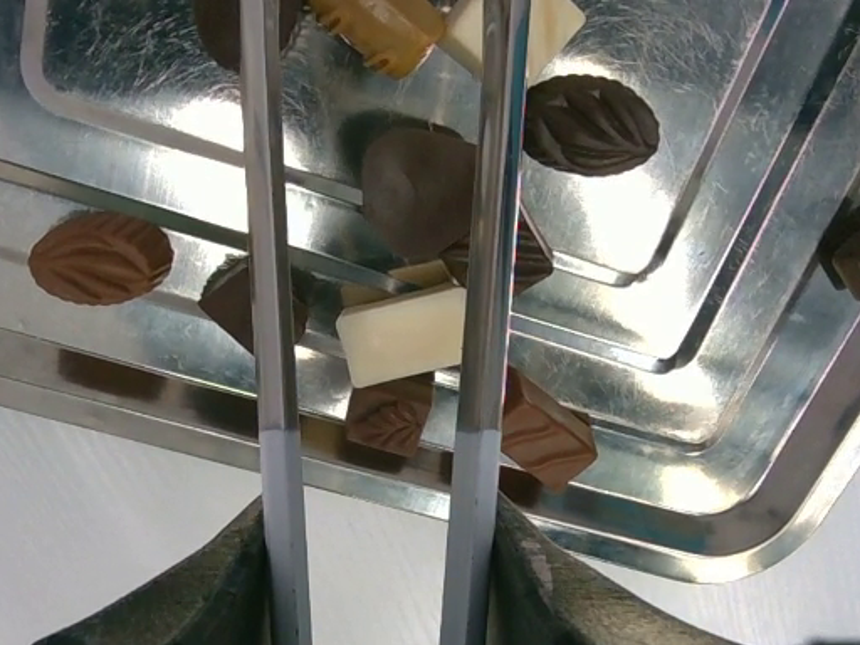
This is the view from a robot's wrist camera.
the brown chocolate @ (99,261) span: 36mm
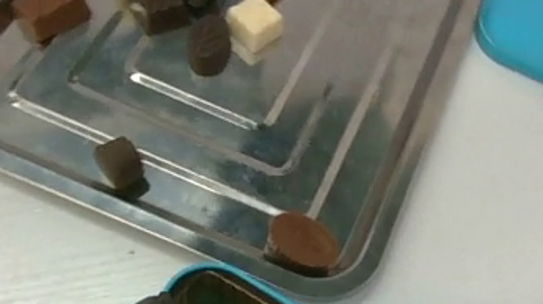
the round brown disc @ (305,246) span: 38mm
